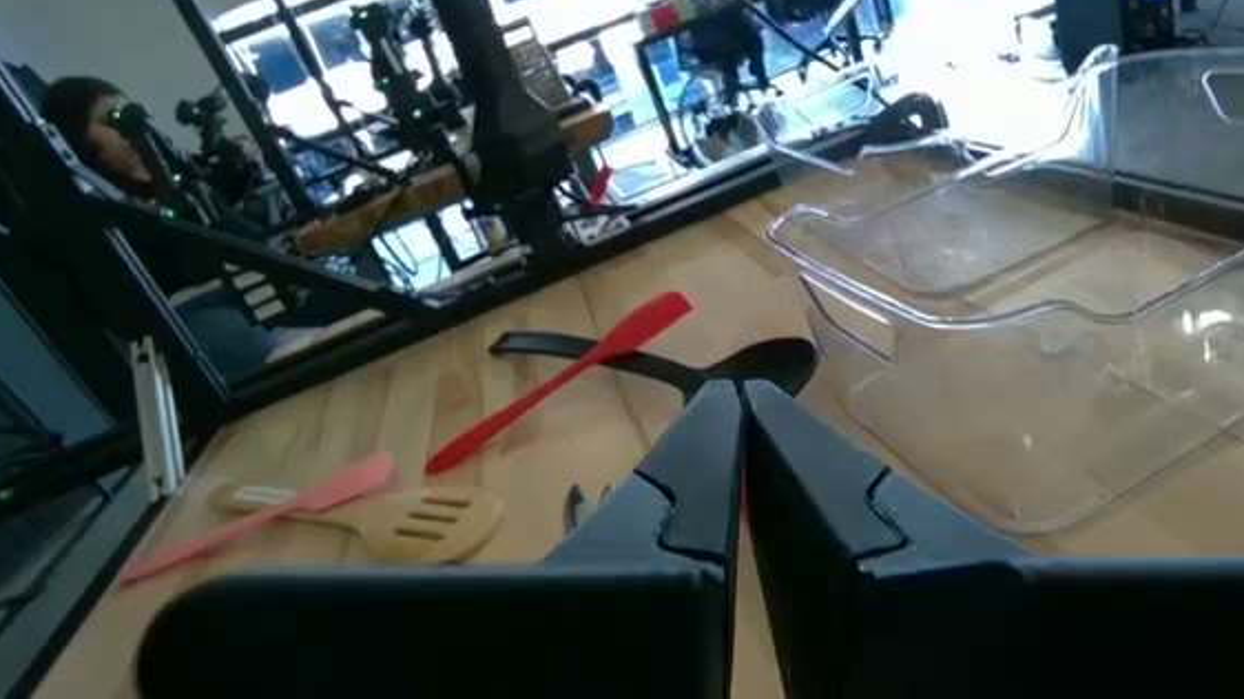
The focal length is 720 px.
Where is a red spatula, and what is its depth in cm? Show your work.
Position in the image: (665, 310)
Edges: (432, 474), (683, 296)
Span in pixels = √((683 − 432)² + (474 − 296)²) = 308 px
Real span ≈ 20.3 cm
Distance = focal length × real span / span in pixels = 720 × 20.3 / 308 = 47.5 cm
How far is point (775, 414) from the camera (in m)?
0.091
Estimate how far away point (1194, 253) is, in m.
0.400
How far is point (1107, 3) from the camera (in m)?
3.055
